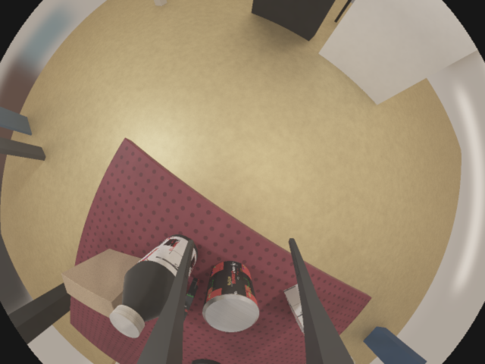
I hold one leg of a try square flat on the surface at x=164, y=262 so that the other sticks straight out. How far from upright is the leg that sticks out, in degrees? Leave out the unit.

90

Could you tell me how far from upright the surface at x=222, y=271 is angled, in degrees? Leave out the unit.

0

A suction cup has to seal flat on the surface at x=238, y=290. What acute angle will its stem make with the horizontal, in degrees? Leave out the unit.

0

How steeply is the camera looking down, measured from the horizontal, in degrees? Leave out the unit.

86

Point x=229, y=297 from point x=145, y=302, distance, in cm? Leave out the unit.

9.8

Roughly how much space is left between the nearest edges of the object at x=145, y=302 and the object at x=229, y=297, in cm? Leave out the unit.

3.2

